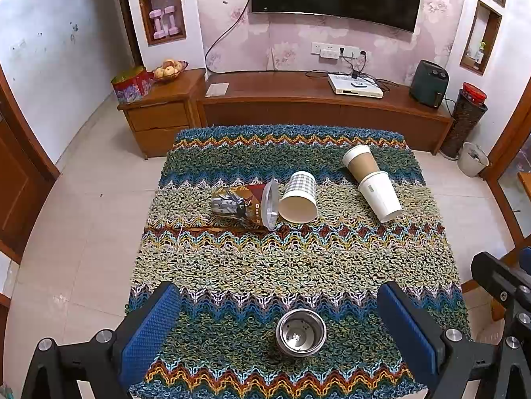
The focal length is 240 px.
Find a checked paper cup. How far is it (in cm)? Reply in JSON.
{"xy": [300, 197], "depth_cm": 41.0}
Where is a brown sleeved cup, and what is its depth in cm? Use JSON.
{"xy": [360, 161], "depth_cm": 48.2}
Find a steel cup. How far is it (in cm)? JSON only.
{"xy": [301, 332], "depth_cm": 34.5}
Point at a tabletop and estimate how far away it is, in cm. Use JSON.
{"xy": [235, 267], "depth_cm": 41.4}
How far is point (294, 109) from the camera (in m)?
1.332
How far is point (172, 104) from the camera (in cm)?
116.7
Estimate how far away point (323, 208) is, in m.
0.482
